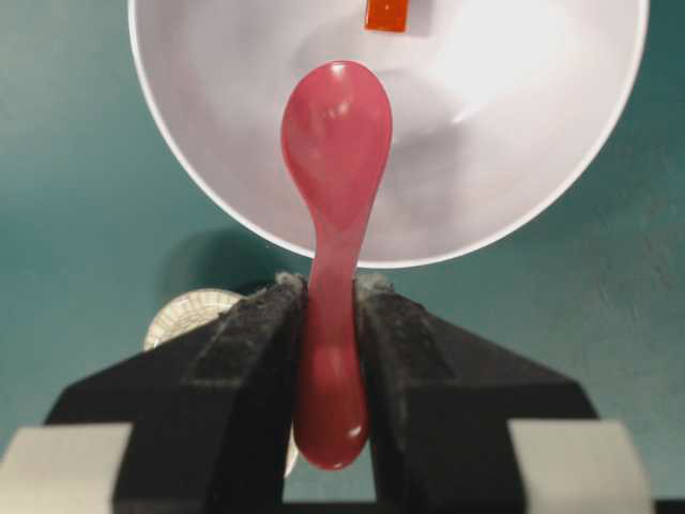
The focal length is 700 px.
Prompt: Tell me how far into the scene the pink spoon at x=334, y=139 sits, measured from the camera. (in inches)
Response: Roughly 6.6in.

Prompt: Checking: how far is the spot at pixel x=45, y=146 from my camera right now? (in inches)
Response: Roughly 11.6in from the viewpoint.

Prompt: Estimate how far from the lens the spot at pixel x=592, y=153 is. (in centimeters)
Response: 20.5cm.

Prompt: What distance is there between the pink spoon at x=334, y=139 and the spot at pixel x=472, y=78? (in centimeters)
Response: 10.7cm

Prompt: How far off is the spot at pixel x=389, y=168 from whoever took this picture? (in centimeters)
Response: Depth: 25.8cm.

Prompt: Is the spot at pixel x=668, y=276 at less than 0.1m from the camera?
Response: no

